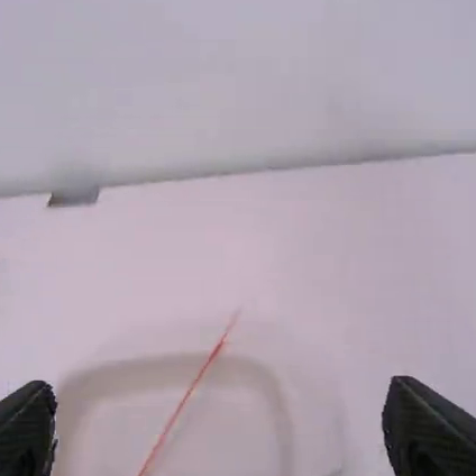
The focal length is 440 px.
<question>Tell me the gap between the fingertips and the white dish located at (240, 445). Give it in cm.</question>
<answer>25.6 cm.</answer>
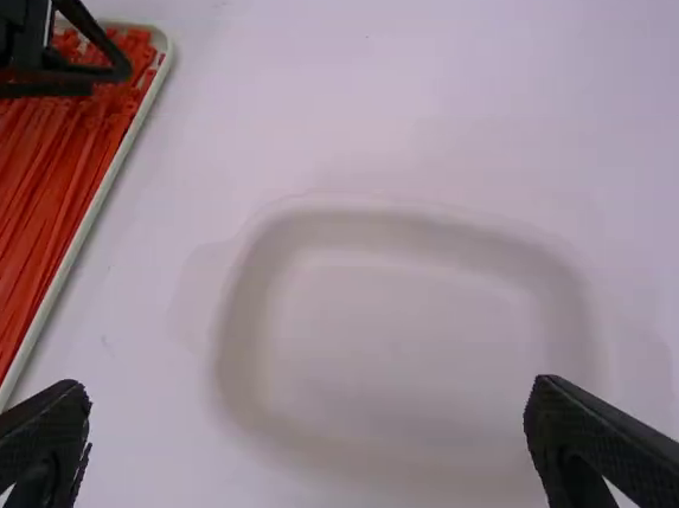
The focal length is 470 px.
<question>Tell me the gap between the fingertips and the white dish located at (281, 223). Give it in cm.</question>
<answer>17.9 cm.</answer>
